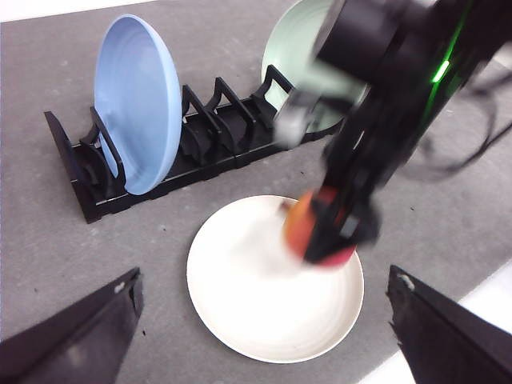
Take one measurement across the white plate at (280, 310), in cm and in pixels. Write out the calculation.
Actual span ≈ 20.0 cm
Edges: (204, 224), (340, 341)
Span in the image = √((340 − 204)² + (341 − 224)²) = 179 px
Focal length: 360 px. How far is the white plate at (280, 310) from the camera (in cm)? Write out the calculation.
Depth = focal length × actual span / span in the image = 360 × 20.0 / 179 = 40.2 cm
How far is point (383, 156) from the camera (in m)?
0.294
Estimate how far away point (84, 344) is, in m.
0.088
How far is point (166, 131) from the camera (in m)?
0.362
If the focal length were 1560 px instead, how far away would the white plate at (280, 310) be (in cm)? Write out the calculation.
Depth = focal length × actual span / span in the image = 1560 × 20.0 / 179 = 174.3 cm
